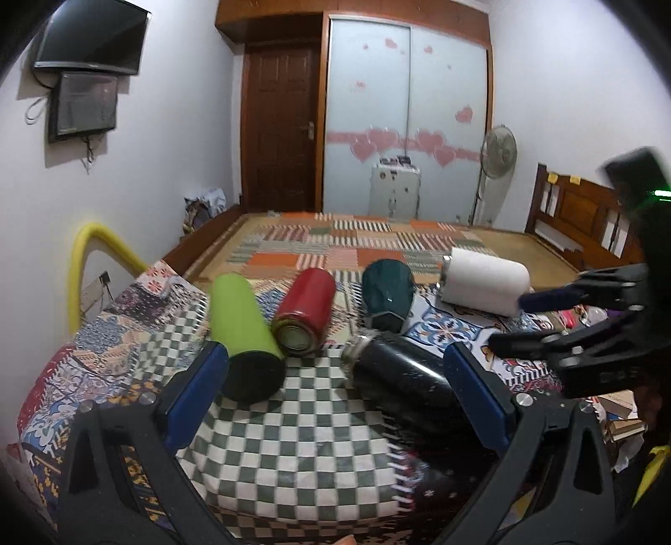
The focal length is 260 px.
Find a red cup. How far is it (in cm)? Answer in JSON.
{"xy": [301, 320], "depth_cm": 24.9}
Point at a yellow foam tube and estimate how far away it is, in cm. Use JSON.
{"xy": [124, 252], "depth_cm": 101.1}
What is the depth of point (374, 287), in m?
0.306
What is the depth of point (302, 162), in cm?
261.5
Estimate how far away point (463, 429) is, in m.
0.161
